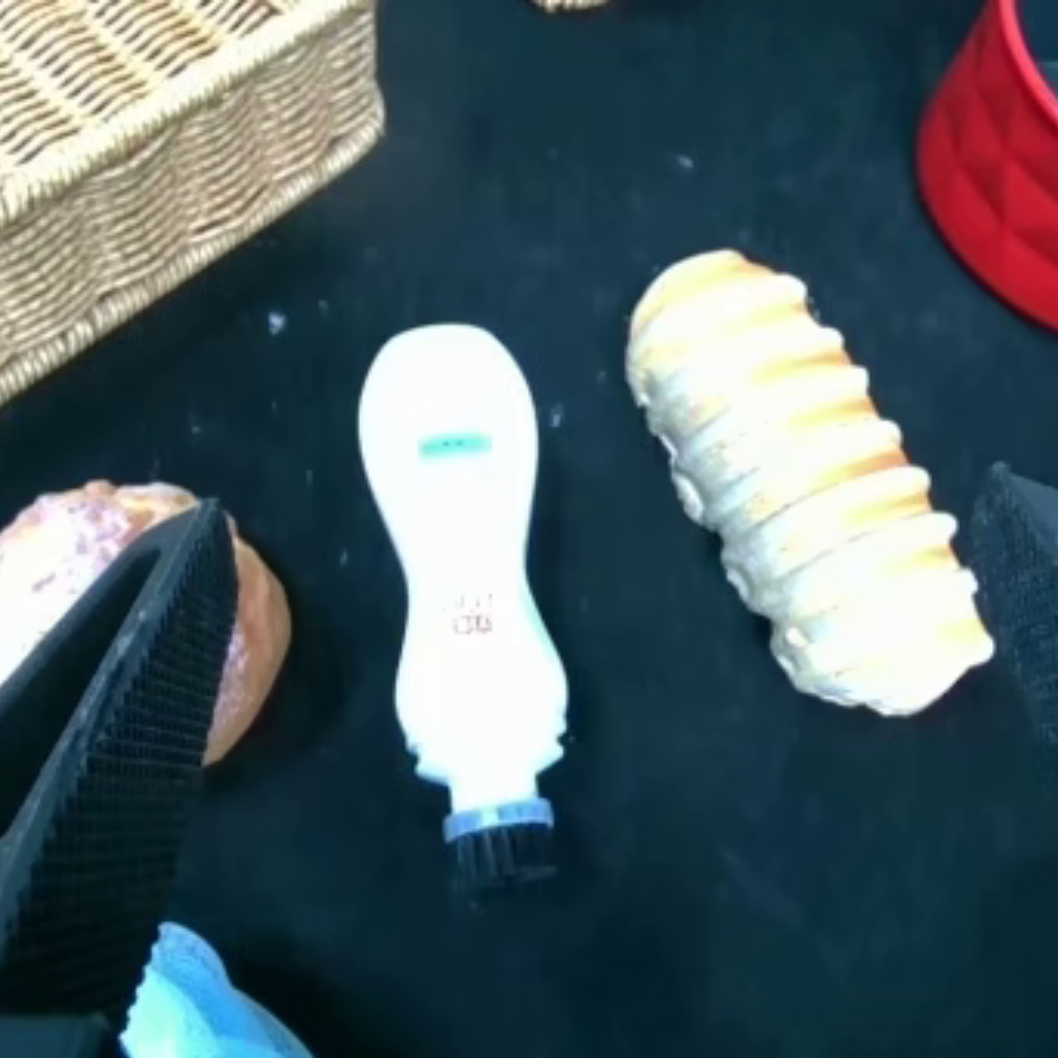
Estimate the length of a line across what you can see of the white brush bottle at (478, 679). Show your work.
True size: about 14.8 cm
Endpoints: (434, 325), (504, 884)
Size in the image = sqrt((504 - 434)^2 + (884 - 325)^2) = 563 px
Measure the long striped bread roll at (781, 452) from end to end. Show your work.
True size: about 14.4 cm
Endpoints: (671, 270), (933, 701)
Size in the image = sqrt((933 - 671)^2 + (701 - 270)^2) = 504 px
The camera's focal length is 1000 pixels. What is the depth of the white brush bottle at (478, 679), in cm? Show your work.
Distance from the camera = focal length * true size / size in the image = 1000 * 14.8 / 563 = 26.3 cm
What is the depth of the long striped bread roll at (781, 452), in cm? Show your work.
Distance from the camera = focal length * true size / size in the image = 1000 * 14.4 / 504 = 28.6 cm
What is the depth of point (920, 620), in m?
0.260
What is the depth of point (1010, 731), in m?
0.286
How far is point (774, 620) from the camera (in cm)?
27.6
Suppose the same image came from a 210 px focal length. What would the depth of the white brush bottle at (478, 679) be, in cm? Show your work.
Distance from the camera = focal length * true size / size in the image = 210 * 14.8 / 563 = 5.5 cm
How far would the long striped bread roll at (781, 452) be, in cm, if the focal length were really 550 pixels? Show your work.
Distance from the camera = focal length * true size / size in the image = 550 * 14.4 / 504 = 15.7 cm
